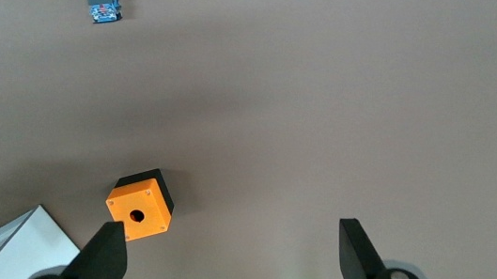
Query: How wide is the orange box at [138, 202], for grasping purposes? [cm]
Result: Roughly 9.3 cm.
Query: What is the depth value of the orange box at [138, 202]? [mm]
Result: Approximately 544 mm.
